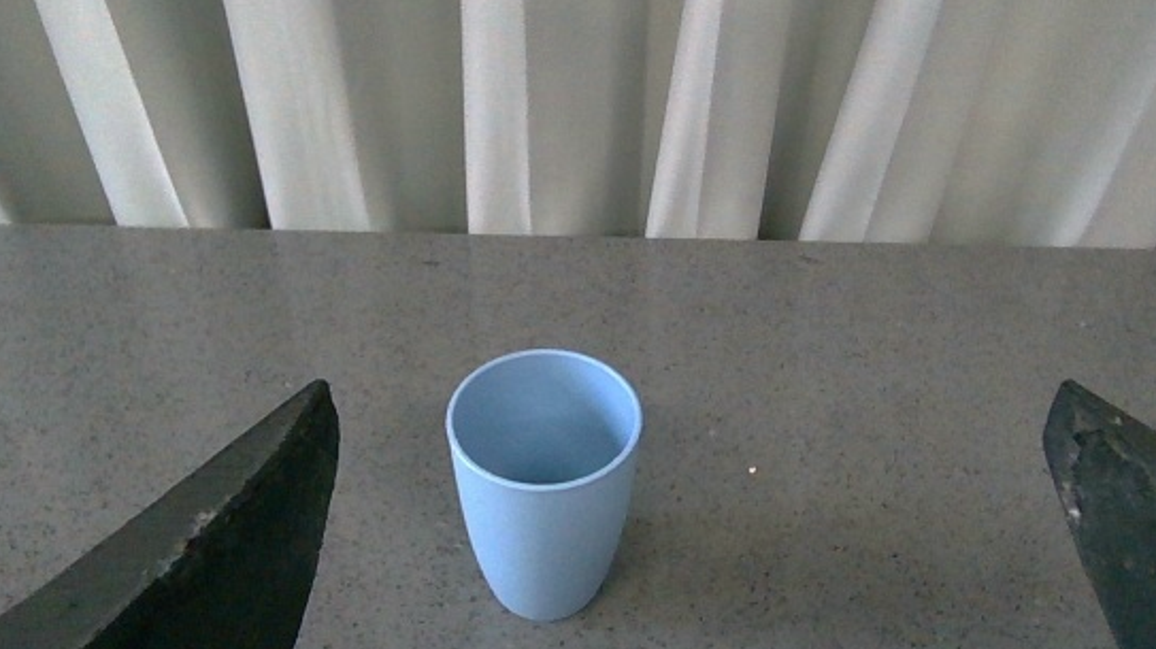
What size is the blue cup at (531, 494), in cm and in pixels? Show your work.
Actual size ≈ 11.6 cm
Opposite edges: (512, 612), (556, 350)
Apparent size = sqrt((556 - 512)^2 + (612 - 350)^2) = 266 px
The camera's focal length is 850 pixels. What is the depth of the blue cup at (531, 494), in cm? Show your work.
Distance = focal length * actual size / apparent size = 850 * 11.6 / 266 = 37.1 cm
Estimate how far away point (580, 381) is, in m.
0.380
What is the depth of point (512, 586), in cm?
35.8
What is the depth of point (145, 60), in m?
0.561
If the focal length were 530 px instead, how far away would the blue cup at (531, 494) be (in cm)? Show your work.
Distance = focal length * actual size / apparent size = 530 * 11.6 / 266 = 23.1 cm
